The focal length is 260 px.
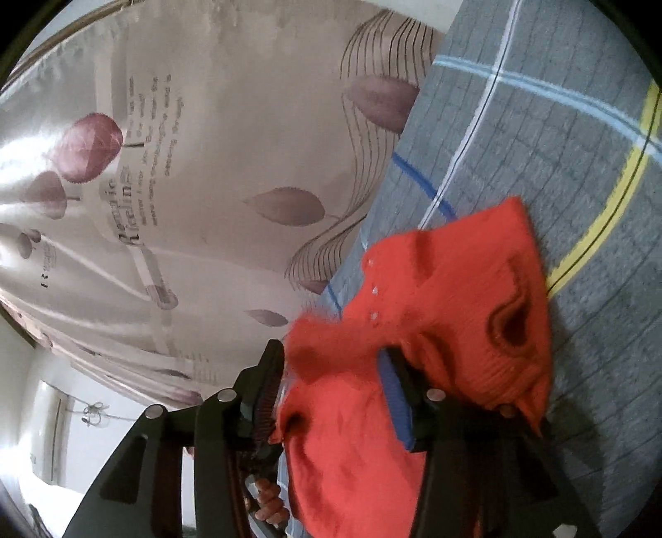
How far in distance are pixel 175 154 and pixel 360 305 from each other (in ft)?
0.812

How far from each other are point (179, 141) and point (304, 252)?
21.0cm

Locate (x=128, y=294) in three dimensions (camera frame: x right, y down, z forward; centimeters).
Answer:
(-42.9, 2.9, 41.7)

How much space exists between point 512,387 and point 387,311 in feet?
0.409

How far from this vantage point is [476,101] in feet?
0.373

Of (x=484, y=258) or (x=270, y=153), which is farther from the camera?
(x=270, y=153)

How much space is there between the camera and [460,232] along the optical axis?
11.9cm

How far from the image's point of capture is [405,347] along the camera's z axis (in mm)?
106

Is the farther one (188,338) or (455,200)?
(188,338)

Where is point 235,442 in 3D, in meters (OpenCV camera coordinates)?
(-0.029, 0.050, 0.063)

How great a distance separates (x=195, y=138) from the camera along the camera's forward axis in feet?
0.646

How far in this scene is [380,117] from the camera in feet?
0.676

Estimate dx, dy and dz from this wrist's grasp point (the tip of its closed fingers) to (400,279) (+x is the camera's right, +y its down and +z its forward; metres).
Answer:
(0.046, -0.037, 0.038)

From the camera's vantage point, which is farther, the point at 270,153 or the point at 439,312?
the point at 270,153

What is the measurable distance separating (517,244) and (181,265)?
414 mm

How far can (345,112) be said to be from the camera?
20.1 centimetres

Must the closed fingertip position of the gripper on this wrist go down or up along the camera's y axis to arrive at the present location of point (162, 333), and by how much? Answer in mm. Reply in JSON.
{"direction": "down", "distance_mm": 91}

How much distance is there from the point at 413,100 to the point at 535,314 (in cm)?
21.9

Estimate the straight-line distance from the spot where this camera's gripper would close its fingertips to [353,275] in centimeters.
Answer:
18.1

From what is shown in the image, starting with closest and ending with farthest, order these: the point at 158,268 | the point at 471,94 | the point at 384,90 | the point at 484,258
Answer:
the point at 484,258 < the point at 471,94 < the point at 384,90 < the point at 158,268

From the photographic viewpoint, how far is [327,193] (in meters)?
0.265

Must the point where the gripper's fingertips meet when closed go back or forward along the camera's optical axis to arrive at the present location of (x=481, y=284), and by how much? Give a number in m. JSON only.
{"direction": "back", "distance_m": 0.038}

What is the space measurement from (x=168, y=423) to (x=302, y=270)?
312 millimetres

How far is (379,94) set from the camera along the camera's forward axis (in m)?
0.187

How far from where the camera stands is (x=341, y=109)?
7.79 inches

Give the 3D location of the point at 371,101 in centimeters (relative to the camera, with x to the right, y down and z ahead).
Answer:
(3.9, -16.7, 19.3)

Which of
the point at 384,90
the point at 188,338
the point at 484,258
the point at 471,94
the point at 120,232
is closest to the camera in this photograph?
the point at 484,258
